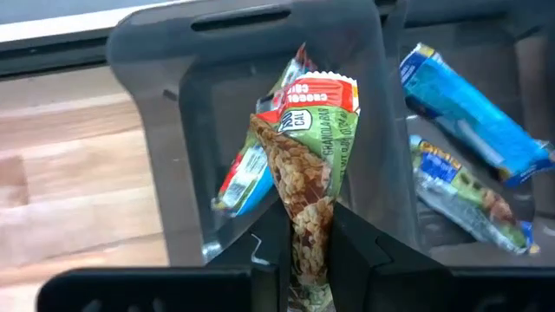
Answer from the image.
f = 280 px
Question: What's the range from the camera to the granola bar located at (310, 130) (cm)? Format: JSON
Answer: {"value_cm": 8.9}

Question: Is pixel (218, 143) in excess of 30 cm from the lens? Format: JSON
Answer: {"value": false}

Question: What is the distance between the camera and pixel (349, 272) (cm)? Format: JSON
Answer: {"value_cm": 7.1}

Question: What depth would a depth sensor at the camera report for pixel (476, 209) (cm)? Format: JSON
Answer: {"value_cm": 19.8}

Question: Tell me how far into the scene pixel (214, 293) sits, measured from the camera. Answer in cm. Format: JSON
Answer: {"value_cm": 3.5}

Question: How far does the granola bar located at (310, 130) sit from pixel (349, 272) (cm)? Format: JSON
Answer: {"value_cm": 4.3}

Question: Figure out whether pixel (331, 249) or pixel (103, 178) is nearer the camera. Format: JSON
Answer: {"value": "pixel (331, 249)"}

